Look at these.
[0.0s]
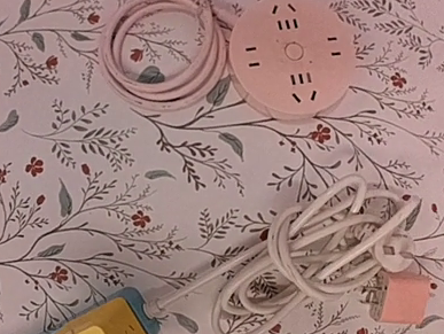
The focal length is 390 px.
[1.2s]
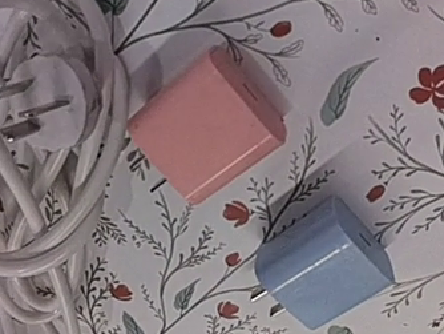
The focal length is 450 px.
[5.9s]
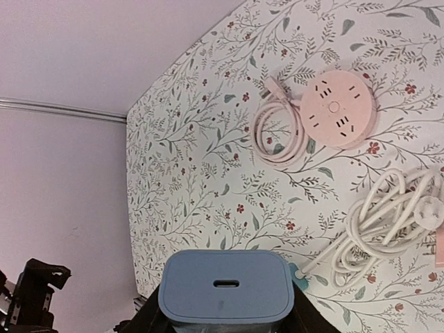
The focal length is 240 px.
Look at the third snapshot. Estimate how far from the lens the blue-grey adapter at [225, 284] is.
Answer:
0.068 metres
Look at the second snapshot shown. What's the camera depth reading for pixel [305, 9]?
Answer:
0.158 metres
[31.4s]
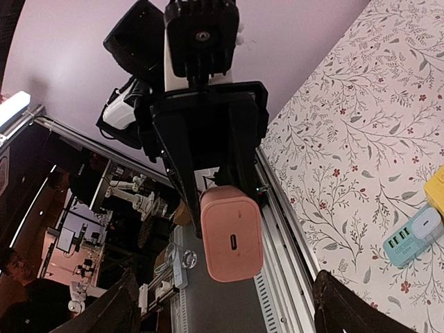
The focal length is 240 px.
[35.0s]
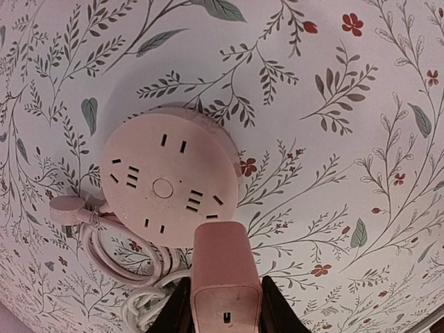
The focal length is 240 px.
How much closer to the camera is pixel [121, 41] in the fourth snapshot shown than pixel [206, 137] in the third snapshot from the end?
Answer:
0.325 metres
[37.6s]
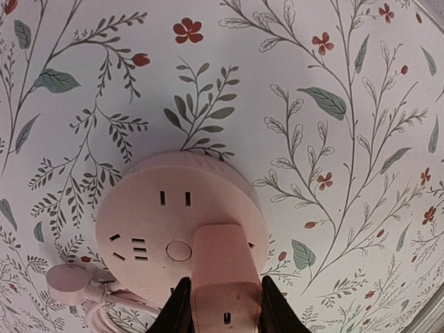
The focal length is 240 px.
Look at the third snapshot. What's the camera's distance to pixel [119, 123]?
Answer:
0.920 metres
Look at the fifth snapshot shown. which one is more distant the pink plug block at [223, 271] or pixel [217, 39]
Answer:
pixel [217, 39]
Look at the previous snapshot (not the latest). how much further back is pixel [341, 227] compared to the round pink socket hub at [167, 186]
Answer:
0.027 metres
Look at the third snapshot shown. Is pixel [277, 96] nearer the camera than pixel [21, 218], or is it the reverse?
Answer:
pixel [277, 96]
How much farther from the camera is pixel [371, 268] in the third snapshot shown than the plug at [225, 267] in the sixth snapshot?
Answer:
0.155 metres
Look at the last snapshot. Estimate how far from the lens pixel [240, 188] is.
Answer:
0.117 metres
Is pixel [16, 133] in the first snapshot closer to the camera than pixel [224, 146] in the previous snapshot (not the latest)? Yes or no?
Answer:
no
